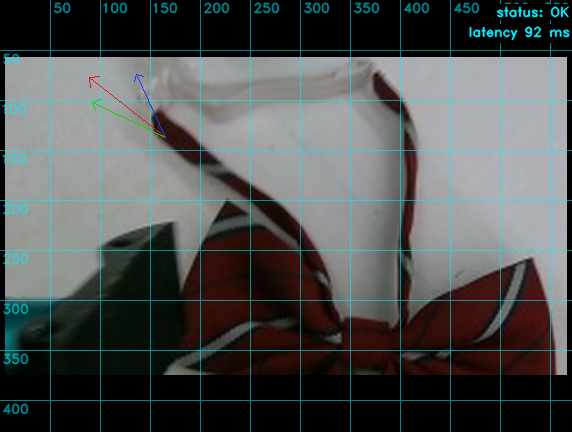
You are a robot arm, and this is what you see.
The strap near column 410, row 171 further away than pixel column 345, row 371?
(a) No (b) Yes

b

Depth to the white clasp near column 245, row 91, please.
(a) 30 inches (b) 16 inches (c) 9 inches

c

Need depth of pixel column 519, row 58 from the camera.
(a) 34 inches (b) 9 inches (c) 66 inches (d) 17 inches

b

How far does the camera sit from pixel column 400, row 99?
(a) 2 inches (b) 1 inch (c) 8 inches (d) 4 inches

c

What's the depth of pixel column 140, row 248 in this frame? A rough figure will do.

3 inches

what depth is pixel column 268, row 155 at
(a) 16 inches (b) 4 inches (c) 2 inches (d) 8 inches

d

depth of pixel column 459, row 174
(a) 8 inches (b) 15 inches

a

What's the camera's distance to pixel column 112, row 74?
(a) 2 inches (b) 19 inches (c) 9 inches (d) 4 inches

c

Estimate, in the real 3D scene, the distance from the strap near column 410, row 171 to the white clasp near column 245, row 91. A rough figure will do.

3 inches

